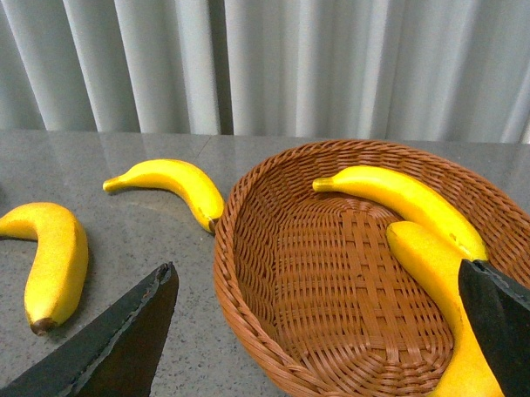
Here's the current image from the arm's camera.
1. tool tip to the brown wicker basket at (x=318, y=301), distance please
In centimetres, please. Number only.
19.5
